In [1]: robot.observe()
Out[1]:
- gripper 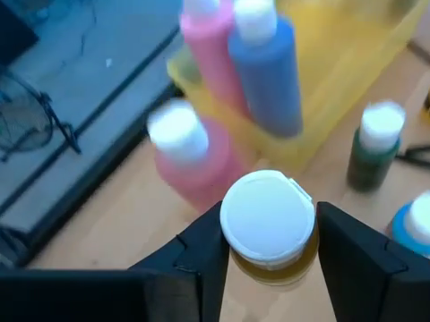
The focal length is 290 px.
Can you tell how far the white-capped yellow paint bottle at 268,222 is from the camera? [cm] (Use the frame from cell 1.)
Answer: 8.1
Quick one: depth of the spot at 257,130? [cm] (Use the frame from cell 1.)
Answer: 25.6
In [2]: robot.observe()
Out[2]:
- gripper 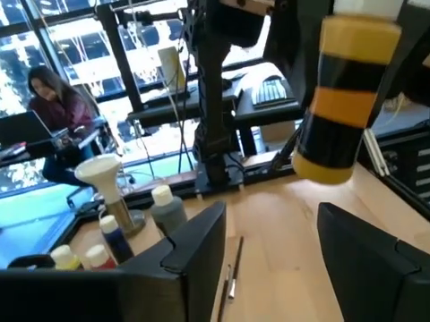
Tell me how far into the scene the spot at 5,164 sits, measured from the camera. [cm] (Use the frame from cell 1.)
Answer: 177.1
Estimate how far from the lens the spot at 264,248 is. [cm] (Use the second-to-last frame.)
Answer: 7.9
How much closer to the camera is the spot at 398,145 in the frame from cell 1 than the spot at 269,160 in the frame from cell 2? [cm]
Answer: 59.1
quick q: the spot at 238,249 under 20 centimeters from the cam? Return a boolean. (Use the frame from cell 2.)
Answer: false
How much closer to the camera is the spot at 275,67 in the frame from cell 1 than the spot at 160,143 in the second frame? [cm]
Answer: 310.1
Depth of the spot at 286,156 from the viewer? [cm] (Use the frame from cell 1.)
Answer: 27.4
